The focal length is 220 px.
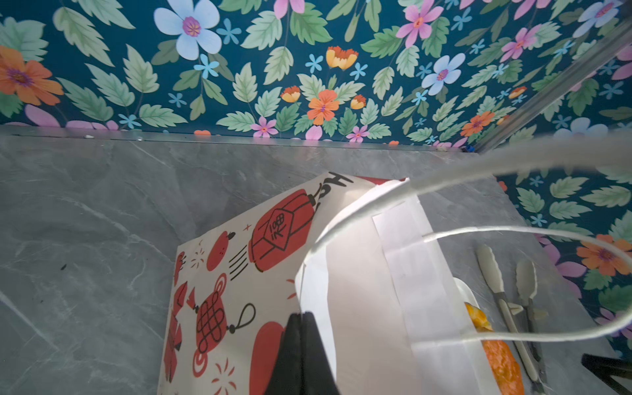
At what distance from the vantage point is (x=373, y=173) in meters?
0.532

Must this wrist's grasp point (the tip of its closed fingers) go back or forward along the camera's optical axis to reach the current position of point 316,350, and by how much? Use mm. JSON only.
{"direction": "back", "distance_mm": 22}

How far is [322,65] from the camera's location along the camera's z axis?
41.1 centimetres

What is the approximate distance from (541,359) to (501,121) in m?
0.579

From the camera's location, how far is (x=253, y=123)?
480 mm

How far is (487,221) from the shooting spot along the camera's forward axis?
0.559 metres

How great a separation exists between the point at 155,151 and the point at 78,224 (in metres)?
0.156

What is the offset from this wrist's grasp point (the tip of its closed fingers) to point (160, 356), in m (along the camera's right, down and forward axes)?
(-0.175, 0.129, 0.178)

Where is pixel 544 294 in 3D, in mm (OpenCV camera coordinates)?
(540, 194, 492)

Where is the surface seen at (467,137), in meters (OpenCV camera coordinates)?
(0.518, -0.185, 0.693)

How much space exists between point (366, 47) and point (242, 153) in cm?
30.1

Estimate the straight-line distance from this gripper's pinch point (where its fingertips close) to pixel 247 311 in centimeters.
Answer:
5.4

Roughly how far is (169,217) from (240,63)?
0.885ft

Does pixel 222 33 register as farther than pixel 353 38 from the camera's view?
No

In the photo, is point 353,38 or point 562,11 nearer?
point 353,38

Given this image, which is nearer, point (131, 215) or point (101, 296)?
point (101, 296)

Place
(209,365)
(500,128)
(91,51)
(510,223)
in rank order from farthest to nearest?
(500,128), (510,223), (91,51), (209,365)

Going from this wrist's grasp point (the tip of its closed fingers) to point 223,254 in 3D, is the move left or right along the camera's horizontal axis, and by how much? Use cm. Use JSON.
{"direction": "left", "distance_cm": 6.9}

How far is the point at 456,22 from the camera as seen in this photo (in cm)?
39.8

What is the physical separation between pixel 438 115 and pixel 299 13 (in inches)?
17.52

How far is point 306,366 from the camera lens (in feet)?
0.219

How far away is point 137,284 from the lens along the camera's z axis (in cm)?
30.2

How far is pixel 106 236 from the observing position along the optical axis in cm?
32.0

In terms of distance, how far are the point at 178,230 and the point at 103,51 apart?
268 mm

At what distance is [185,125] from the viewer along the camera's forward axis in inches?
17.59

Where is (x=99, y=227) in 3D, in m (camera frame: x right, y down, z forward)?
(-0.297, 0.036, 0.323)

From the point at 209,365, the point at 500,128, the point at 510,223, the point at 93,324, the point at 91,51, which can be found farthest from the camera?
the point at 500,128
